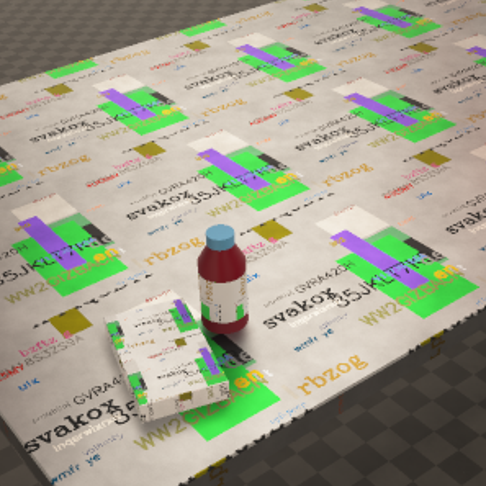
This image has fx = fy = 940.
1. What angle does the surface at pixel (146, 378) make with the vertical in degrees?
90
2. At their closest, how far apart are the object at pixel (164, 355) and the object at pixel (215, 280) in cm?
1.3
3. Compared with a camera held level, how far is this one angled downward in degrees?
34
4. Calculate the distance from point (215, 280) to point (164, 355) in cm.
9.3
